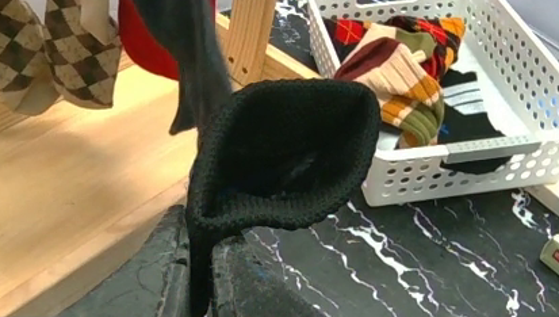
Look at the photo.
Depth-wise, which is further back, the surface at (42, 222) or the surface at (103, 2)?
the surface at (42, 222)

Guess how far the surface at (198, 213) is from the lens. Give it in cm.
12.4 centimeters

between the surface at (154, 301) and the surface at (391, 305) which is further from camera
the surface at (391, 305)

camera to the surface at (29, 264) distance pls
Give it in cm.
47.8 centimeters

Looking at this photo, what's the depth of the surface at (251, 289)? Give it in cm.
9.2 centimeters

